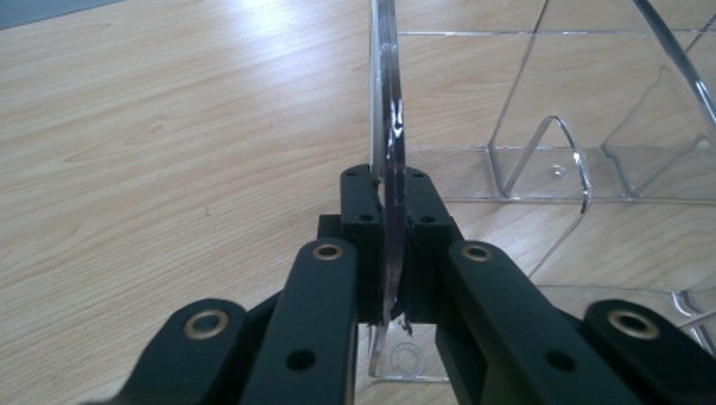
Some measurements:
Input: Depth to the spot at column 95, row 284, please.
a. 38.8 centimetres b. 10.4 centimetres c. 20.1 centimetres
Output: c.
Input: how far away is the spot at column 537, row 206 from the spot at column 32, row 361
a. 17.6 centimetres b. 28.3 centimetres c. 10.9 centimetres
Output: b.
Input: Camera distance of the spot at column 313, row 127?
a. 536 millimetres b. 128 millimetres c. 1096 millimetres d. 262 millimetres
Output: d.
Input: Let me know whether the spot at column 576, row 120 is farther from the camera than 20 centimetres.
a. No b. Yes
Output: b.
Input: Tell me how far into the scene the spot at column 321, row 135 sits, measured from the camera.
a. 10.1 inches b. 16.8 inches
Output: a.
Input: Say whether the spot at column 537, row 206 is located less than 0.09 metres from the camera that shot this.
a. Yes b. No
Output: b.
